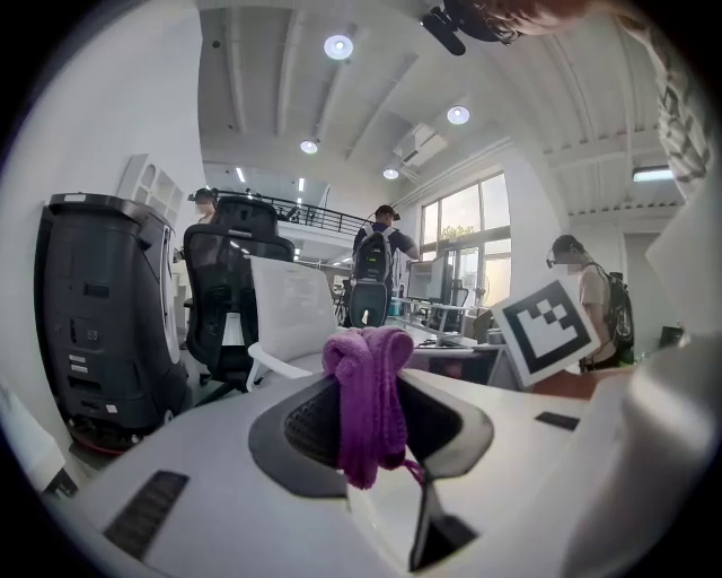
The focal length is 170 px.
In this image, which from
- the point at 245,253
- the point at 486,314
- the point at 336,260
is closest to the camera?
the point at 245,253

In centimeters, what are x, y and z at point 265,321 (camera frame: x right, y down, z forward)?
(-34.8, 12.3, 55.2)

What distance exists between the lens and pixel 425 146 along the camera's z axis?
3.896m

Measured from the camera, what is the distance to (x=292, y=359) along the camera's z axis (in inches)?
27.94

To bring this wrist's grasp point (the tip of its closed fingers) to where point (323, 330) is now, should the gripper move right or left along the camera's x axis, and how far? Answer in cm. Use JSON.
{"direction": "left", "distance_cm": 21.7}

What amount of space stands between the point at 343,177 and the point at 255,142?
3.294 metres

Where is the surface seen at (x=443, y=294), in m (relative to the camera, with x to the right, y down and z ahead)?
(0.680, 0.063, 1.366)

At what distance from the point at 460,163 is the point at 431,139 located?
103.3cm

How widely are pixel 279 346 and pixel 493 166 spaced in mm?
5637

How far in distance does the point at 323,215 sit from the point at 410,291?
5.139 metres

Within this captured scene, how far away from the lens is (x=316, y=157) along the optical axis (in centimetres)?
507.2

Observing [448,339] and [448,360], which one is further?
[448,339]

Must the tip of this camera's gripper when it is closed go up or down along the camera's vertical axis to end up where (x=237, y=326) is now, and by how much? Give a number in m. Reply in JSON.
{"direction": "down", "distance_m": 0.131}

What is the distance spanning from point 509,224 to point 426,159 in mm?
3187

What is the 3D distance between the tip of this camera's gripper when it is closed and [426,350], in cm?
6.7

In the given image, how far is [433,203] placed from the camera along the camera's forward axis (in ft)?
18.391

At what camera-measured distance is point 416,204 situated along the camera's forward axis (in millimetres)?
5854

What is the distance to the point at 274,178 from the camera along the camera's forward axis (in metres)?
5.061

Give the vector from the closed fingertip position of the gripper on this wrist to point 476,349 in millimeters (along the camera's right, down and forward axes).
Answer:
(82, -3, 8)

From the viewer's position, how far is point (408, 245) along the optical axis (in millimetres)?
1556

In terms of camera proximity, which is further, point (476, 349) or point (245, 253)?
point (245, 253)

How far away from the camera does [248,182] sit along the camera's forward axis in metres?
4.962

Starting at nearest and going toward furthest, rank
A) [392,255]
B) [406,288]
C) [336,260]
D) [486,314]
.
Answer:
[486,314] → [392,255] → [406,288] → [336,260]

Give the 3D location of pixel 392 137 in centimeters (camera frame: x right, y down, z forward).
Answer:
(90.1, -476.0, 435.6)

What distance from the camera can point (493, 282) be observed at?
3.673 meters

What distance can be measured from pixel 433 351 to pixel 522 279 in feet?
13.454
